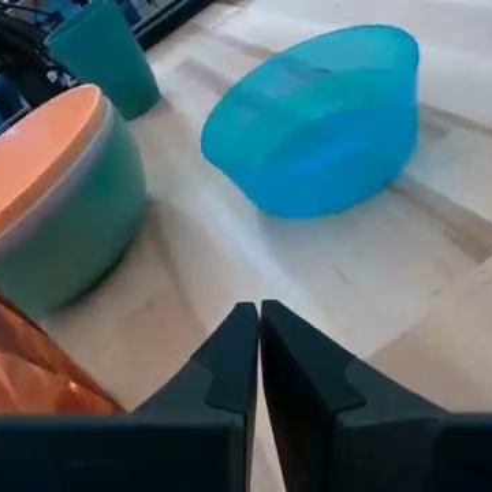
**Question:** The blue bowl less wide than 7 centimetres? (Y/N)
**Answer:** N

